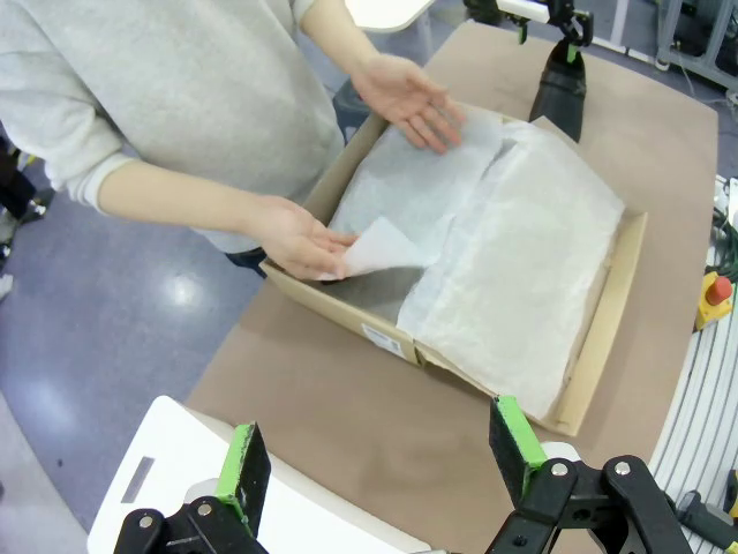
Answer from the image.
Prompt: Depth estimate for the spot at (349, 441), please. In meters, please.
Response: ~0.506 meters

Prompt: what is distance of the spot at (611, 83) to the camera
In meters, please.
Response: ~0.660 meters

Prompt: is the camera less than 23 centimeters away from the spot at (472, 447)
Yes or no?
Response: no

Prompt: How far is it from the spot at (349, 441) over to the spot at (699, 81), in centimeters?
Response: ~264.0 centimeters

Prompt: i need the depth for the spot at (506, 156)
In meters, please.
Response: ~0.489 meters

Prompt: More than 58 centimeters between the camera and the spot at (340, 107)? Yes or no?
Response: yes

